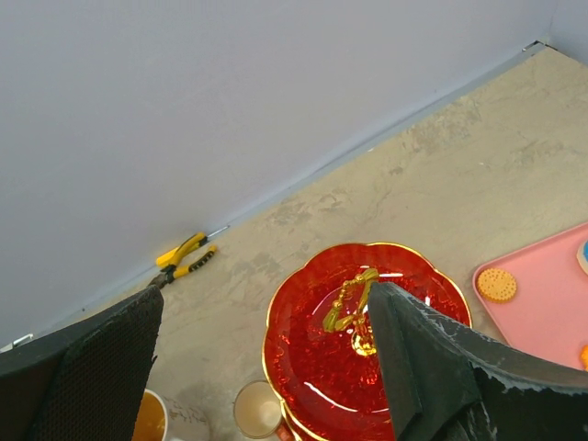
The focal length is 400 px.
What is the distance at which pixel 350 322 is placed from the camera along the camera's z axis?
1.040 feet

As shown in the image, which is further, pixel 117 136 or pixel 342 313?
pixel 117 136

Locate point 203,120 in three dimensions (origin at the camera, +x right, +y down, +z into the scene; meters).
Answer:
(-0.131, -0.144, 0.572)

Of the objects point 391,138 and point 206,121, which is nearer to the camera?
point 206,121

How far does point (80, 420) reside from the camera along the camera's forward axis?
0.294ft

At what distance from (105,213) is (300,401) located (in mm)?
450

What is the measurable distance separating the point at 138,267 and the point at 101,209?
0.149 meters

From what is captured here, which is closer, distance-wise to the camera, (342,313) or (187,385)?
(342,313)

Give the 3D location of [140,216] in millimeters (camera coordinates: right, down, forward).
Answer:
(-246, -6, 629)

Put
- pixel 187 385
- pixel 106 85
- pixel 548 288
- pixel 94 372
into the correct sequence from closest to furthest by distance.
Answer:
1. pixel 94 372
2. pixel 106 85
3. pixel 548 288
4. pixel 187 385

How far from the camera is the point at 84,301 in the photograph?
69.3 cm

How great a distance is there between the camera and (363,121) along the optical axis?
0.717 m

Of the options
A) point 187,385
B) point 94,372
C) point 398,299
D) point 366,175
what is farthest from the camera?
point 366,175

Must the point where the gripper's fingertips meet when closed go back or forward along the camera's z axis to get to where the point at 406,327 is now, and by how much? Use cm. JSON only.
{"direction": "back", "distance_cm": 3.3}

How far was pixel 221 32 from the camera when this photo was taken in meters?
0.502

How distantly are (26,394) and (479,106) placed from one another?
0.787 meters

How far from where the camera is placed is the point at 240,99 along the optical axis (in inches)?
22.69

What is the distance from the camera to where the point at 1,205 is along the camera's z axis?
0.515m

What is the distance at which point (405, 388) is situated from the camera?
0.385 ft

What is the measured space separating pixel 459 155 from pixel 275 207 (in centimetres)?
32.6

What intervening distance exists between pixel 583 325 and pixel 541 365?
1.703ft

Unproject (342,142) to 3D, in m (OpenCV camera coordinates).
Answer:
(0.088, -0.142, 0.727)

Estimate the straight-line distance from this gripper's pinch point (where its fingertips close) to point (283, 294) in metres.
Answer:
0.188

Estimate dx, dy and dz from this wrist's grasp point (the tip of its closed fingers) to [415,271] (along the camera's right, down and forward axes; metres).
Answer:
(0.107, 0.015, 0.172)

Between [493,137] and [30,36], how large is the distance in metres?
0.671

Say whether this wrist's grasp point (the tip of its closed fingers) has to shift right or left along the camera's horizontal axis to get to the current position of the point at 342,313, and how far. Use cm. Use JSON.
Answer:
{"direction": "right", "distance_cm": 4.8}

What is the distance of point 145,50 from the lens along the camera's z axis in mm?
474
